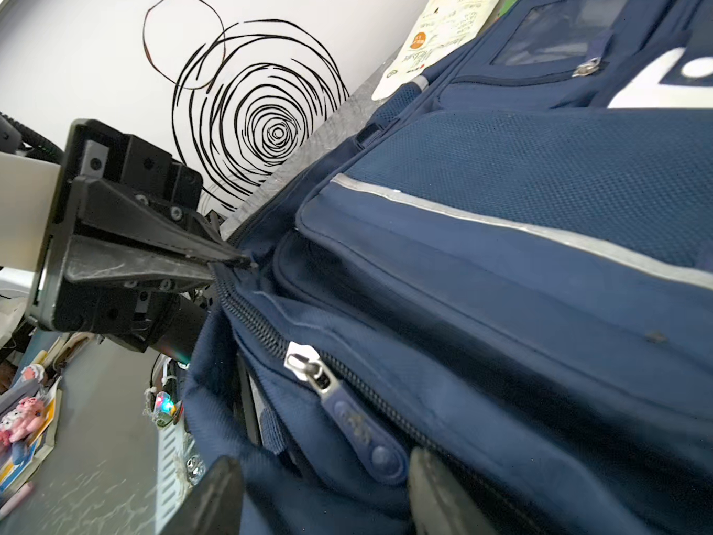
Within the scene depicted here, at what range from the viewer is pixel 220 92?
0.56 metres

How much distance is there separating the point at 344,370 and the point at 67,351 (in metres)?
0.81

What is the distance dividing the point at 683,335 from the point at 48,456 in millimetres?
722

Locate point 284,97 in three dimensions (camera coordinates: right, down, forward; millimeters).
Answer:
(-130, -280, 609)

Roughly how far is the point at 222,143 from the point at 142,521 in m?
0.52

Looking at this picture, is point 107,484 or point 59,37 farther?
point 59,37

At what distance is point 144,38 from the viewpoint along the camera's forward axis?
492 mm

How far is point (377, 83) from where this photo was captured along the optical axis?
555mm

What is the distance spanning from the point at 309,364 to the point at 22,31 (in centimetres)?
63.6

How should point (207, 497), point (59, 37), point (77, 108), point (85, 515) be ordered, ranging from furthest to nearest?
point (77, 108), point (59, 37), point (85, 515), point (207, 497)

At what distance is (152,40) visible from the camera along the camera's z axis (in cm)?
49.7

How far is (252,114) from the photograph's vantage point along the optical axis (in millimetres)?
601

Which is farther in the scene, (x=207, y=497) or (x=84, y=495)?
(x=84, y=495)

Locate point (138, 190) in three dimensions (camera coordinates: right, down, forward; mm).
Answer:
(-115, -38, 173)

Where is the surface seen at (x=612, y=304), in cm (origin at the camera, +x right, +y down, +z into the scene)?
(6.9, 0.9, 10.2)

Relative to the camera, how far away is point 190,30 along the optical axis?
51.1 cm

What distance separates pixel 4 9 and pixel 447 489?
695mm

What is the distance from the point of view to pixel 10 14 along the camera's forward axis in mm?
423

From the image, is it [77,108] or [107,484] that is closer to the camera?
[107,484]

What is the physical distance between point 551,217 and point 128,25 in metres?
0.61

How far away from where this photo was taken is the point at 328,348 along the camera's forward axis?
4.59 inches

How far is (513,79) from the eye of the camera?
26.4 centimetres

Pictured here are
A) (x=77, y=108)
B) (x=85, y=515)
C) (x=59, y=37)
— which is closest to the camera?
(x=85, y=515)
